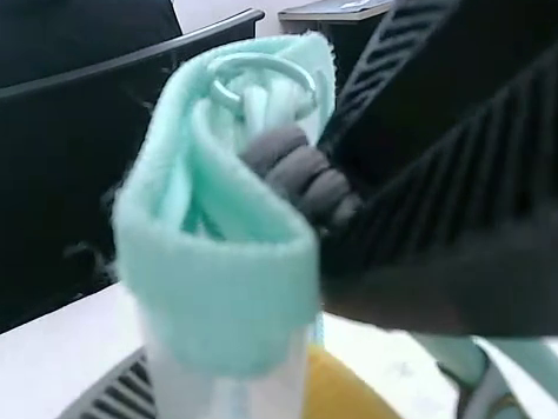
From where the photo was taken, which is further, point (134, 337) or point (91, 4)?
point (91, 4)

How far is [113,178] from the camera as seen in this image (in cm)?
66.4

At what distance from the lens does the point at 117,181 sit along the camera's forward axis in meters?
0.670

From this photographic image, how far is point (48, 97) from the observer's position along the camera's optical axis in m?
0.547

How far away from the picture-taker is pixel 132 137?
64.5 centimetres

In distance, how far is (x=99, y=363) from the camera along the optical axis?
0.419 m

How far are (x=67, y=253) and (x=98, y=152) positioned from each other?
15.4 cm

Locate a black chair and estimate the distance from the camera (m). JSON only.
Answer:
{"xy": [51, 82], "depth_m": 0.545}

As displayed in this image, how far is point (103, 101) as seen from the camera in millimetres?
588

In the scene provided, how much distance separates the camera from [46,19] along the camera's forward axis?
0.738 meters

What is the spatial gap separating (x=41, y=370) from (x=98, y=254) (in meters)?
0.290

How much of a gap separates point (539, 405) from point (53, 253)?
582 mm

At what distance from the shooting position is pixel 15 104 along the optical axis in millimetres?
533

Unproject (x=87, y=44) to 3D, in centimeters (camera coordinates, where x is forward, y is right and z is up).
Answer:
(77.9, -28.1, 24.3)

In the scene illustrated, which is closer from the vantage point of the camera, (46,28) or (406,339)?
(406,339)

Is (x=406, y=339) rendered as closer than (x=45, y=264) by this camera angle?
Yes

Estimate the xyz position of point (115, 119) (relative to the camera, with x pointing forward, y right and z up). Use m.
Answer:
(0.613, -0.189, 0.105)

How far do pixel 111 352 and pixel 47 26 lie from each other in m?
0.521
